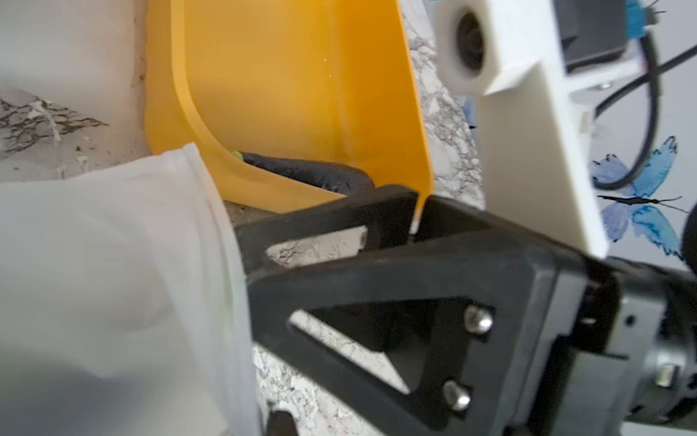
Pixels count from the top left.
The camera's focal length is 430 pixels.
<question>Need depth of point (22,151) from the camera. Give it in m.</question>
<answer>0.196 m</answer>
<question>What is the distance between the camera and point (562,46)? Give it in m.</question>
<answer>0.126 m</answer>
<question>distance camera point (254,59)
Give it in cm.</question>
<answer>35.2 cm</answer>
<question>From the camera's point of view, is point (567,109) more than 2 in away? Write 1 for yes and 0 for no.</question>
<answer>1</answer>
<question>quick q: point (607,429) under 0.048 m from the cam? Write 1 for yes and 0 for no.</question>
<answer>0</answer>
